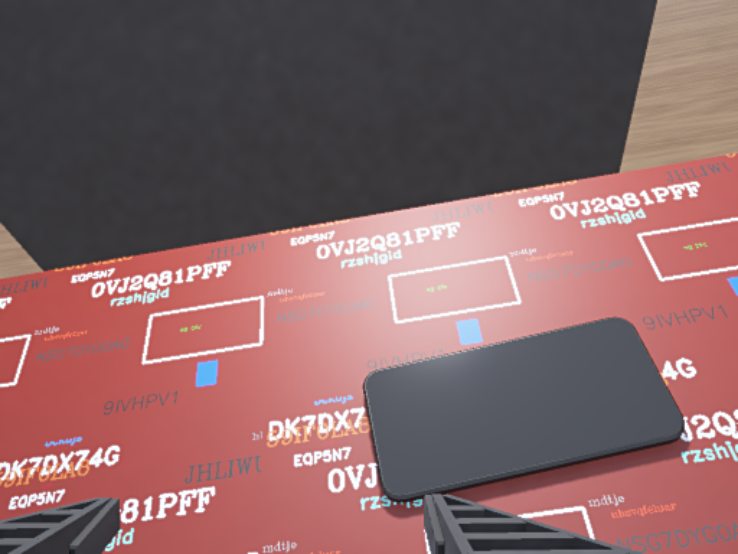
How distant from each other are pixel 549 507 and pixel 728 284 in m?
0.171

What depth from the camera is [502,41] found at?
72.5cm

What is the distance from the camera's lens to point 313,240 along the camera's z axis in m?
0.425

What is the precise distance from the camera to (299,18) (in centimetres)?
68.1

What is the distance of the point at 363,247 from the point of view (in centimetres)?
41.4

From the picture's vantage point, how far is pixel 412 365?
34.2 cm

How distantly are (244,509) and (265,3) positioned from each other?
54.3cm

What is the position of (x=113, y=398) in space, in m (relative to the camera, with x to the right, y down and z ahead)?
(-0.152, 0.072, 0.368)

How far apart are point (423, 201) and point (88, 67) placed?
1.535ft

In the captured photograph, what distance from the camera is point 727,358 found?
0.327 m

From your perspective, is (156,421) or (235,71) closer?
(156,421)

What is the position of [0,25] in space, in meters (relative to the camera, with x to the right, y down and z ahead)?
(-0.391, -0.267, 0.658)

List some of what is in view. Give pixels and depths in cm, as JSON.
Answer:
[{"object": "phone", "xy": [516, 409], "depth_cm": 31.8}]

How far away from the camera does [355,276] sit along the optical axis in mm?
399

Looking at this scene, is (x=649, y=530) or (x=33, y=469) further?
(x=33, y=469)

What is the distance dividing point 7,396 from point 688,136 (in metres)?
1.355

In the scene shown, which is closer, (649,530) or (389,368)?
(649,530)

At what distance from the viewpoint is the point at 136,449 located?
0.345 m
